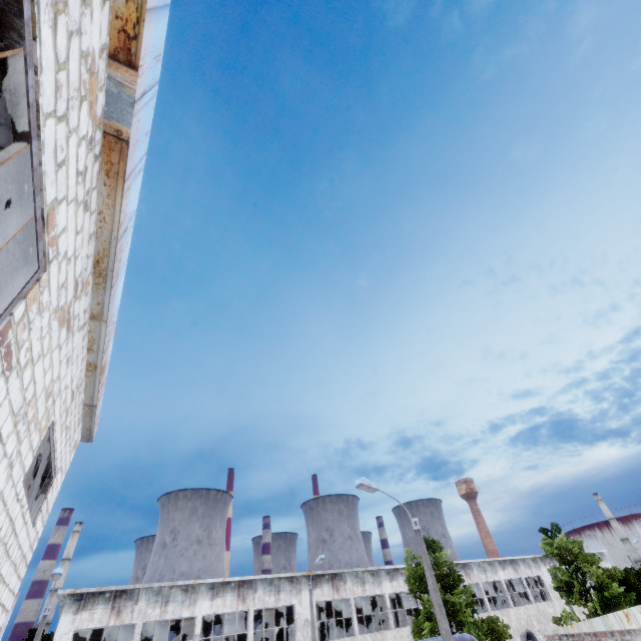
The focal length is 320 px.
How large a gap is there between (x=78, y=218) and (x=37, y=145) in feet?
4.98

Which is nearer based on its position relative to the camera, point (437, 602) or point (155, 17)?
point (155, 17)

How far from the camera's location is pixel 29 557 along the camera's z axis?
712 centimetres

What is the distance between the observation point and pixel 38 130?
8.68 ft

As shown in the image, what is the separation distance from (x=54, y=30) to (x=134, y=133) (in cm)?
186

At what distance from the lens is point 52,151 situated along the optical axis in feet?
9.62

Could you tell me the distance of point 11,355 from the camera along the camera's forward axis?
3.32m

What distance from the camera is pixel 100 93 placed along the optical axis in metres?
3.61

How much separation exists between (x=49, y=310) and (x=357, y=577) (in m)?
38.0

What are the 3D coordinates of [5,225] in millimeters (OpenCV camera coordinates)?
(-4999, -1502, 5086)

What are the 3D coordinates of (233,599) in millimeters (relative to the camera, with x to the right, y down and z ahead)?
(-7003, 22547, 25906)

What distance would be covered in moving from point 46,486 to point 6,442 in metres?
4.59

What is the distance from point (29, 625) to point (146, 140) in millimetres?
118961

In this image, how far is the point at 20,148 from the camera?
2643 millimetres

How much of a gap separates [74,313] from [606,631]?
781 inches

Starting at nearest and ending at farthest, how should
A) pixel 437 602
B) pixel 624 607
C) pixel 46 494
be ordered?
pixel 46 494 → pixel 437 602 → pixel 624 607

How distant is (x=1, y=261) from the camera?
18.2 feet

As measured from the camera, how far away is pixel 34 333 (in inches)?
147

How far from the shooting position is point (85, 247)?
4.67 m

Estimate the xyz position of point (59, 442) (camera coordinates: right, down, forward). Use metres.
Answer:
(-5.47, 2.55, 6.72)

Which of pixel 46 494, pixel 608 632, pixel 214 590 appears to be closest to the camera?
pixel 46 494

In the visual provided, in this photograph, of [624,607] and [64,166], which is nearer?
[64,166]

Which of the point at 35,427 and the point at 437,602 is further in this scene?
the point at 437,602
